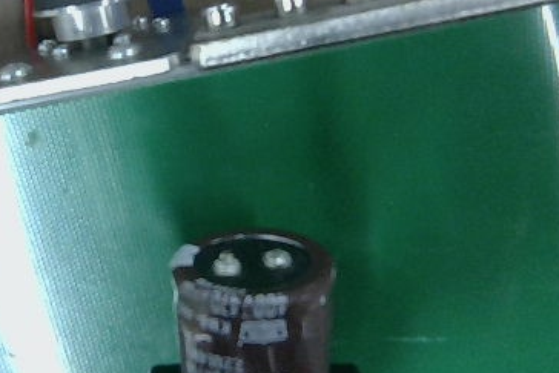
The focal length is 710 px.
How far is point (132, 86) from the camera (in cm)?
14.1
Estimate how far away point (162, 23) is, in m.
0.163
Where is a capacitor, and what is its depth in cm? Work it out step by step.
Position in the image: (252, 290)
Edge pixels: (181, 372), (327, 372)
Size in the image = 327 - 181 = 146 px
True size: about 2.8 cm
Depth = focal length * true size / size in the image = 710 * 2.8 / 146 = 13.6 cm
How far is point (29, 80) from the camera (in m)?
0.144
